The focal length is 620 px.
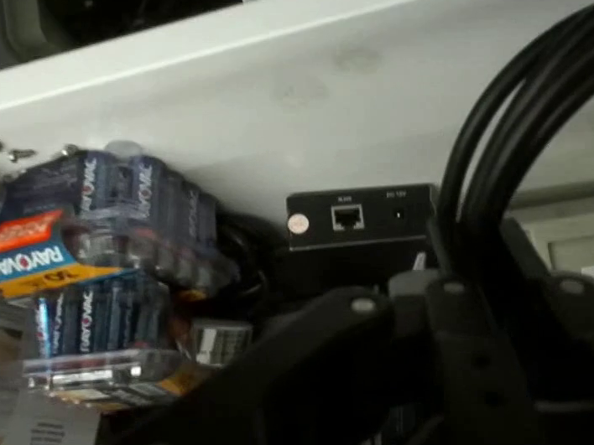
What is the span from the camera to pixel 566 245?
28.7 cm

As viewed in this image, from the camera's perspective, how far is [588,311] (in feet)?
0.364

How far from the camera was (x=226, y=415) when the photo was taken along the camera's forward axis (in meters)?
0.092

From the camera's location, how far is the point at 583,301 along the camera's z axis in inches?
4.51

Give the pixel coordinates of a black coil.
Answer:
[564, 95]

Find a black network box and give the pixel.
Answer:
(363, 219)

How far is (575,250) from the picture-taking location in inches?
11.22

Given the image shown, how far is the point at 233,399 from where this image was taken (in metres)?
0.095

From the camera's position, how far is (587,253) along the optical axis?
283 millimetres

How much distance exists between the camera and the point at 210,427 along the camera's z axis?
8.9cm
